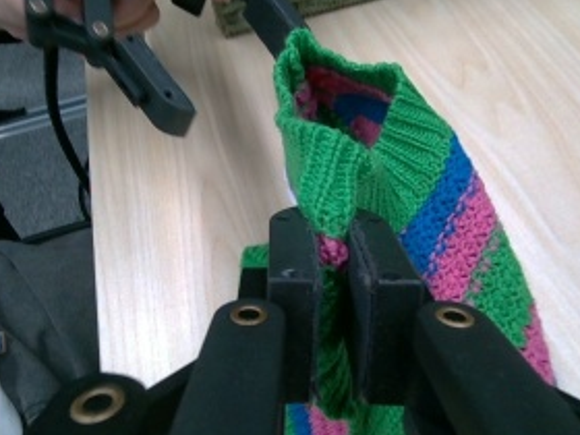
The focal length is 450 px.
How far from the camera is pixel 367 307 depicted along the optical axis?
0.08m

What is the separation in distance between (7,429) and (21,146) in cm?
110.6

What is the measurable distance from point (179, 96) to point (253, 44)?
0.17 metres

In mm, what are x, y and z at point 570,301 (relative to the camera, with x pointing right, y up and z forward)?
(127, -38, 207)

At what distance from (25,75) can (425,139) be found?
4.990 ft

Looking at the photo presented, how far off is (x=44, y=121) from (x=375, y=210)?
130.4 centimetres

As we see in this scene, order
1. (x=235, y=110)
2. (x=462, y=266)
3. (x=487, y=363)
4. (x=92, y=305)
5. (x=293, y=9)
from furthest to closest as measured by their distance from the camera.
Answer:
(x=92, y=305)
(x=235, y=110)
(x=293, y=9)
(x=462, y=266)
(x=487, y=363)

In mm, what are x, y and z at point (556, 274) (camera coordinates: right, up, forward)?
(125, -27, 214)

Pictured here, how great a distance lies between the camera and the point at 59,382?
0.30 metres

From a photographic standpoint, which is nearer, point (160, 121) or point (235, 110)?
point (160, 121)

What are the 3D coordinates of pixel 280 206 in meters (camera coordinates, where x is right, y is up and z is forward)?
(-0.005, 0.006, 0.250)

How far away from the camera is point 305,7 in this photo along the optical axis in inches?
12.76

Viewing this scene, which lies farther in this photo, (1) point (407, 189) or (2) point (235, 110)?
(2) point (235, 110)

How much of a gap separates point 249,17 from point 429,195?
0.477ft

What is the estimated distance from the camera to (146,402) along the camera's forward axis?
0.06m

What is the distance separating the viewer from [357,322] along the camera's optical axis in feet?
0.28

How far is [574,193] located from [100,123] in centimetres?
28.6

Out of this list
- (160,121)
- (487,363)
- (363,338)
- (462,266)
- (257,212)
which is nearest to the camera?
(487,363)

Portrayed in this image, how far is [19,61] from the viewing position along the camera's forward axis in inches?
54.27

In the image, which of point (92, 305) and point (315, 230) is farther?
point (92, 305)

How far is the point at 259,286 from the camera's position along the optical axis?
0.284 feet

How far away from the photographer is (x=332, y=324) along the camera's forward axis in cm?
9.3

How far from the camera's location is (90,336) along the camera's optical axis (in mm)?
323
